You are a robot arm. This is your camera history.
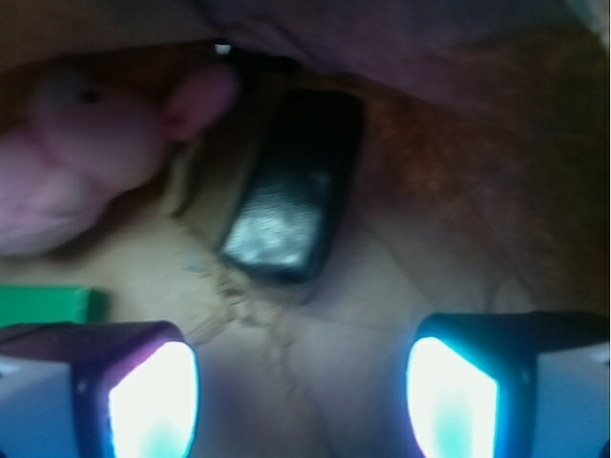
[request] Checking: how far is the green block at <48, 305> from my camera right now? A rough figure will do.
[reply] 93 millimetres
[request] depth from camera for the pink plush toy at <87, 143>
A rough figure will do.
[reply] 87 millimetres
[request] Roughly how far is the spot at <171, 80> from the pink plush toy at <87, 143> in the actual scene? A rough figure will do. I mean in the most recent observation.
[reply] 33 millimetres
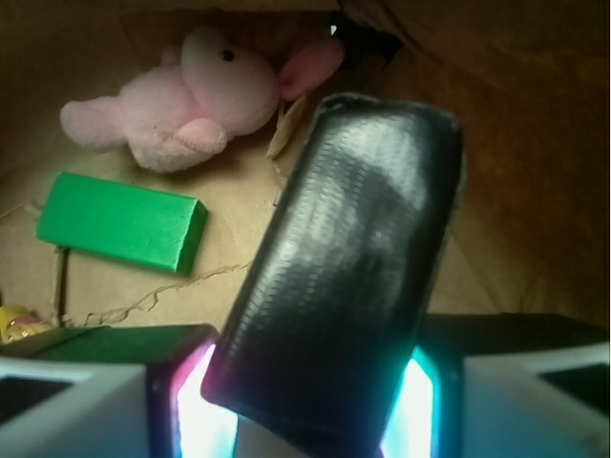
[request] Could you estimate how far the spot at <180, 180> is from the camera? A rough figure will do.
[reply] 139 millimetres
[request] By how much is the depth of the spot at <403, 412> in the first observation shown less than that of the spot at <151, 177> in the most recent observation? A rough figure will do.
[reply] 46 millimetres
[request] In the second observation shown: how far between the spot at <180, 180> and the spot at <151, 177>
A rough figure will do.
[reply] 14 millimetres
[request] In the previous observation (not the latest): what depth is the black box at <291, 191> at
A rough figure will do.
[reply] 92 millimetres
